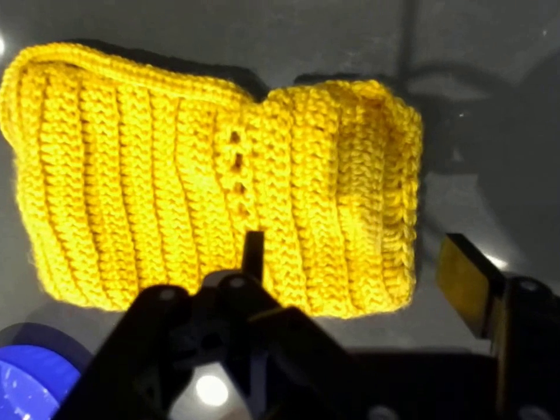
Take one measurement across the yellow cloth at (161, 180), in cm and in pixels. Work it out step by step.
Actual size ≈ 24.8 cm
Edge pixels: (16, 172), (416, 194)
Size in pixels = √((416 - 16)² + (194 - 172)²) = 401 px
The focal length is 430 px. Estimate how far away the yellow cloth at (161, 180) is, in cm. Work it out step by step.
Distance from the camera = focal length · actual size / size in pixels = 430 · 24.8 / 401 = 26.6 cm
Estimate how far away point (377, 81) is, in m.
0.244
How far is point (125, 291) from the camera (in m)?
0.281
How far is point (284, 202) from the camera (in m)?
0.237
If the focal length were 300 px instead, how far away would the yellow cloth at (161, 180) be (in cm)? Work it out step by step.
Distance from the camera = focal length · actual size / size in pixels = 300 · 24.8 / 401 = 18.6 cm
